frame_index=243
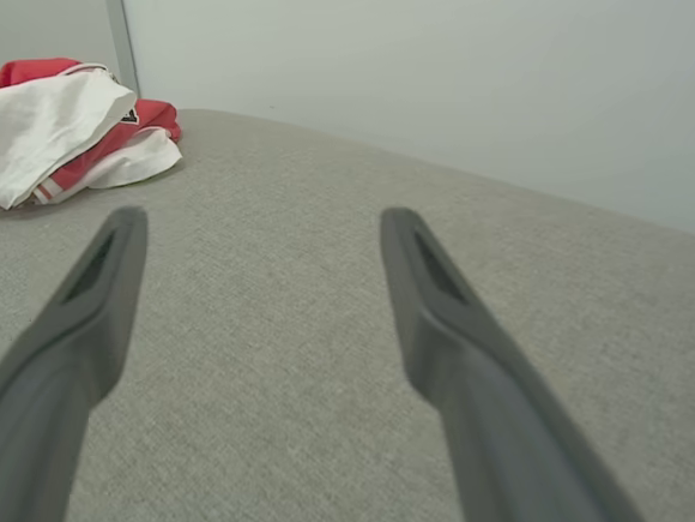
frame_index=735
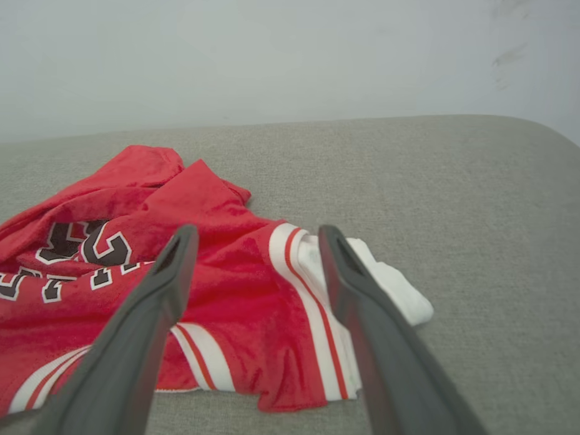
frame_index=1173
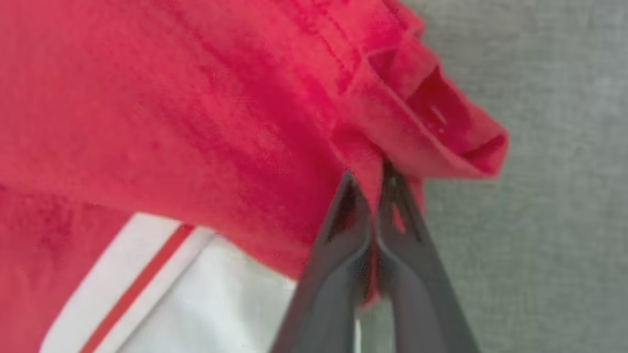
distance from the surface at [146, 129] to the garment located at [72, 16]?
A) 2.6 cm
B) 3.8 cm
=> B
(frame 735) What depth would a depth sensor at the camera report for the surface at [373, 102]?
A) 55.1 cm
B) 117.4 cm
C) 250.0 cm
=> A
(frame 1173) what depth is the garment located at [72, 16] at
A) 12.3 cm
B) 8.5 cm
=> A
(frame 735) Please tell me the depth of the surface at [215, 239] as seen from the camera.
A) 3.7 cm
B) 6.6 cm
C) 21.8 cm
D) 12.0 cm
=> C
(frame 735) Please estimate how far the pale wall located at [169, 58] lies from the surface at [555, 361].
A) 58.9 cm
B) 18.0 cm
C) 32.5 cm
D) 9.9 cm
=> A
